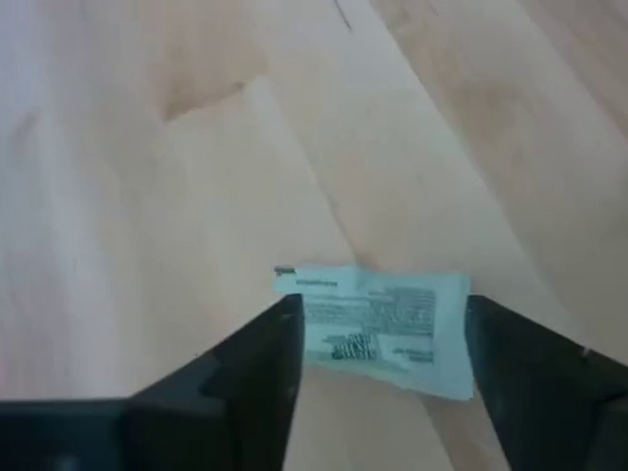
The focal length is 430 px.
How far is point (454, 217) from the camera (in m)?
0.128
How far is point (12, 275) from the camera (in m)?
0.150
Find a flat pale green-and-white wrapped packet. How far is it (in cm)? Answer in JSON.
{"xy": [380, 330], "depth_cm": 11.2}
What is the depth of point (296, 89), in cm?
15.1
